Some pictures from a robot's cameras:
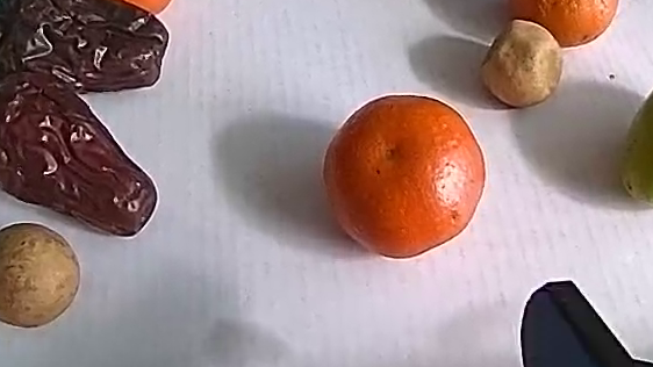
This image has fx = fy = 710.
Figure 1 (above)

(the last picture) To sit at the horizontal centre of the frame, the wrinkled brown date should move right.
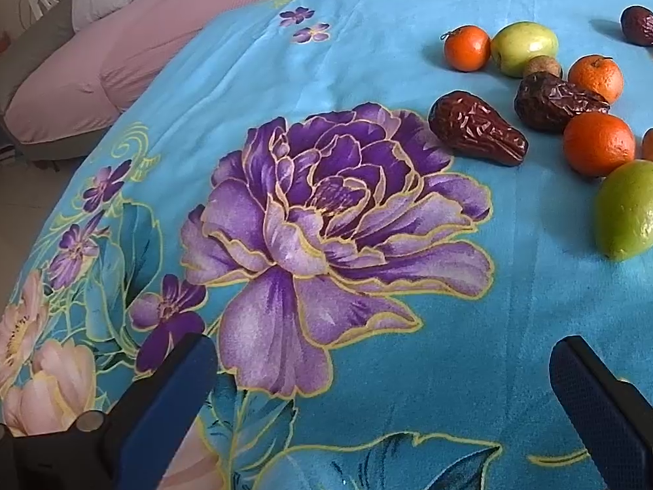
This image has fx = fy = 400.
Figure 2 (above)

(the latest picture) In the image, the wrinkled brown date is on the right.
